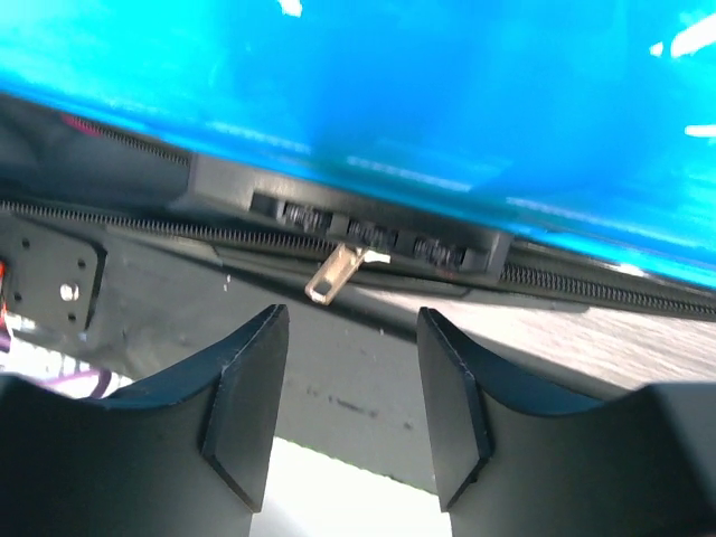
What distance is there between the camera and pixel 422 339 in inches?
5.44

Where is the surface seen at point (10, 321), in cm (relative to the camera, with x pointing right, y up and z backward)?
(-25.0, -3.8, -31.0)

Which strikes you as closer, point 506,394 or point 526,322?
point 506,394

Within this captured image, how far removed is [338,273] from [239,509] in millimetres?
90

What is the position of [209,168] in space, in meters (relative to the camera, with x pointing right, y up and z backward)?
(-0.036, 0.024, -0.105)

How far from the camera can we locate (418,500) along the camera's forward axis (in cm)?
31.5

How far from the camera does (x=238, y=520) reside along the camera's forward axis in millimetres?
90

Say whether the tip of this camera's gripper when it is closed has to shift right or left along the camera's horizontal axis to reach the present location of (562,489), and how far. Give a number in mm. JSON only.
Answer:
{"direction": "right", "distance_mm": 27}

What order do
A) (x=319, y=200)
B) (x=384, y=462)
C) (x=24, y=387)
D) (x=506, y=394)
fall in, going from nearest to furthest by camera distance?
(x=24, y=387), (x=506, y=394), (x=319, y=200), (x=384, y=462)

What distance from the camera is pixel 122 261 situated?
296 millimetres

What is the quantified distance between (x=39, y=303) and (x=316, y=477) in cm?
23.0

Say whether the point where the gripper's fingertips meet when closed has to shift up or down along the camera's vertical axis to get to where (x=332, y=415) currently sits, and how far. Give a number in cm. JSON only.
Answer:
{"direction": "down", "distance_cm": 8.5}

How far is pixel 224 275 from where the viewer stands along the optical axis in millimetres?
294

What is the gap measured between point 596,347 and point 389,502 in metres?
0.181

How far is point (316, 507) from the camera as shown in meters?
0.324

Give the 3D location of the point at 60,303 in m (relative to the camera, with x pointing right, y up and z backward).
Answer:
(-0.207, -0.025, -0.300)

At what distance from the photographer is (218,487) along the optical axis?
0.255ft

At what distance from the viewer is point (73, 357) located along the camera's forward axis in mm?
313

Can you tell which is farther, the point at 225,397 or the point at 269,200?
the point at 269,200

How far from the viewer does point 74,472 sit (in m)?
0.044

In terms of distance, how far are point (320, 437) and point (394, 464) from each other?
0.183ft

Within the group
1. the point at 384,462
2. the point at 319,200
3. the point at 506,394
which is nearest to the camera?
the point at 506,394

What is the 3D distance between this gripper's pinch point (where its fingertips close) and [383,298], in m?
0.139

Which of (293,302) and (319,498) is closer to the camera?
(293,302)

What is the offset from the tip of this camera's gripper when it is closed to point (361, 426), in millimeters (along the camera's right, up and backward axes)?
(4, -93, -156)

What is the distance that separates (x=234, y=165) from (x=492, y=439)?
80 mm

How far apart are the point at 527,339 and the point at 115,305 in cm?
27.9
